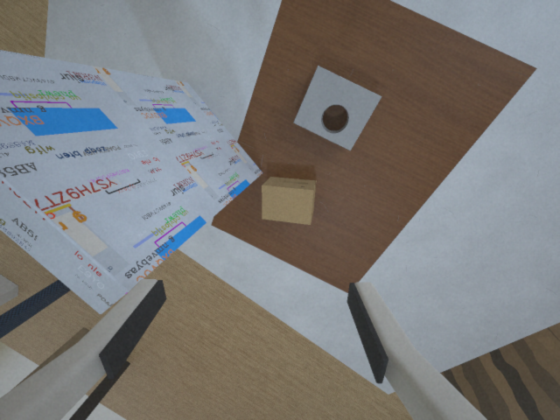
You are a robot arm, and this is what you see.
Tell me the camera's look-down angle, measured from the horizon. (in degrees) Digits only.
63
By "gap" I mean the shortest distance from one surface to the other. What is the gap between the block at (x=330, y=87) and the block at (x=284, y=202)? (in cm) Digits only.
6
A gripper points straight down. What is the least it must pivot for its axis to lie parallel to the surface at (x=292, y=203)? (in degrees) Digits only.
90
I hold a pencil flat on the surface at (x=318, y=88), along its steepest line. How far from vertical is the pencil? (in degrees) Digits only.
90
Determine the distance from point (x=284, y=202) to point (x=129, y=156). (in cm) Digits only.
18
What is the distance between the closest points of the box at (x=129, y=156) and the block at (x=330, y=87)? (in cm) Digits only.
8
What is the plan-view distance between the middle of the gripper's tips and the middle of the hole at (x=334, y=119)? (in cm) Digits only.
6
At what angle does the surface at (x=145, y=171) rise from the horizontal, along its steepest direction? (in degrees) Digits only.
90
